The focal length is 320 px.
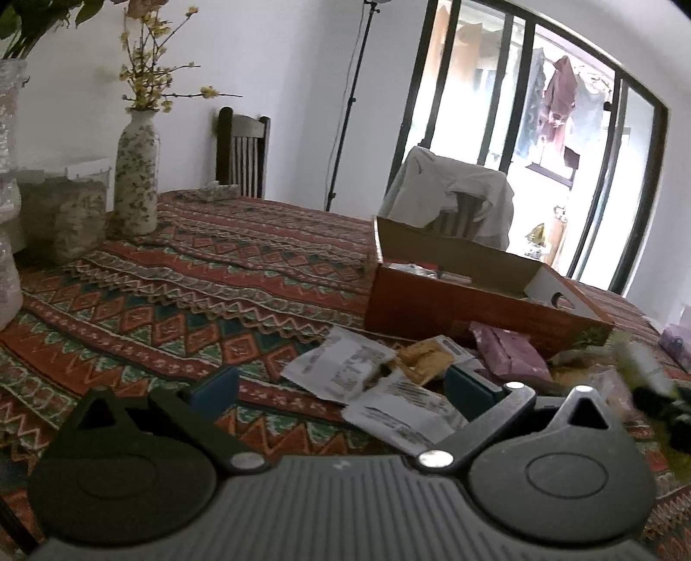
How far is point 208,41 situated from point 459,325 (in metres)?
0.84

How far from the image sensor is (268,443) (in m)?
0.18

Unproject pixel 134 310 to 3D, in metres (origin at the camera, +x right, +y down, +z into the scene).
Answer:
(-0.200, 0.022, 0.263)

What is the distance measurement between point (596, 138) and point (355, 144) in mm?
2609

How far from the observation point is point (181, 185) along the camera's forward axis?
28.32 inches

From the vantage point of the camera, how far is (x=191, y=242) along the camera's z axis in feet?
1.42

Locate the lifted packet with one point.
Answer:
[639,367]

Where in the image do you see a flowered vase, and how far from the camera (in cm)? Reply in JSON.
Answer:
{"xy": [136, 177], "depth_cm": 38.1}

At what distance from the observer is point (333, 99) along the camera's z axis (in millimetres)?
1743

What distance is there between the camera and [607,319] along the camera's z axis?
1.044 ft

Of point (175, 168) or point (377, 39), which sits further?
point (377, 39)

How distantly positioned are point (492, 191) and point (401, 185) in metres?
0.38

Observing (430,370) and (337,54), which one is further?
(337,54)

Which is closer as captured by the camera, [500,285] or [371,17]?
[500,285]

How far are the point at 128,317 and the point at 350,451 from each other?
0.23m

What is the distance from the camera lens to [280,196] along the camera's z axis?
1709mm

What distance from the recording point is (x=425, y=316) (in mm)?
313

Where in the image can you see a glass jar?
(74, 216)

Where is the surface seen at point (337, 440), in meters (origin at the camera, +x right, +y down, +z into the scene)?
(-0.004, 0.100, 0.195)

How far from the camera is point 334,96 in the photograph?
1736 mm
